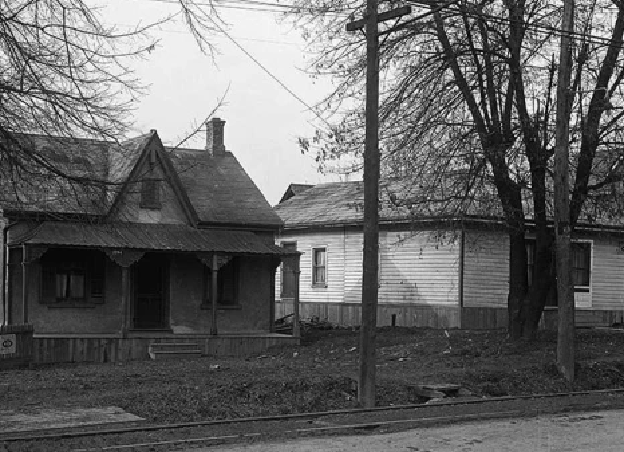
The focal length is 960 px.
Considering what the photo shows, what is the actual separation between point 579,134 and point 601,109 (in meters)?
0.70

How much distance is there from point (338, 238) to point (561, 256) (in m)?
16.9

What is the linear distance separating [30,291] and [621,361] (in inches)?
568

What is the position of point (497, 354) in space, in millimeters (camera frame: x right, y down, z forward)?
(4354, 3024, 22827)

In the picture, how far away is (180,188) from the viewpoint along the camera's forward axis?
2735cm

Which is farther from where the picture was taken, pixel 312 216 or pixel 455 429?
pixel 312 216

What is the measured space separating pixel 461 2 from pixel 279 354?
35.8ft

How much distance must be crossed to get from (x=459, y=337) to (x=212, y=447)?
15875mm

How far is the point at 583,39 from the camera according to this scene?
20.5 metres

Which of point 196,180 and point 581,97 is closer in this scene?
point 581,97

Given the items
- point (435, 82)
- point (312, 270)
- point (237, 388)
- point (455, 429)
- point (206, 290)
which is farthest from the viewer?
point (312, 270)

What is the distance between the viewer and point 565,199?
1909 centimetres

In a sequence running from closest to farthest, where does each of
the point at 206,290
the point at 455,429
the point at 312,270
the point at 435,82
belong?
the point at 455,429
the point at 435,82
the point at 206,290
the point at 312,270

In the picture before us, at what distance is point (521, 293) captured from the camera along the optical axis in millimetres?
24366

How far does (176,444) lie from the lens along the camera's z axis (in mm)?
12362

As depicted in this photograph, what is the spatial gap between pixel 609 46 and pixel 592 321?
1658 cm

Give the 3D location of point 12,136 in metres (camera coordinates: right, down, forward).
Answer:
(-4.43, -1.33, 14.02)

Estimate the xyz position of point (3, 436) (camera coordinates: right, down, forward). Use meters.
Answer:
(-4.01, 2.73, 12.31)

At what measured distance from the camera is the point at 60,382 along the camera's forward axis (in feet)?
60.6

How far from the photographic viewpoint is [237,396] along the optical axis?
1628 cm

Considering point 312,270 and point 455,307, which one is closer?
point 455,307

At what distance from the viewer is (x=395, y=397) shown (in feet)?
56.3

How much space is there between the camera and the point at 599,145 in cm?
2137
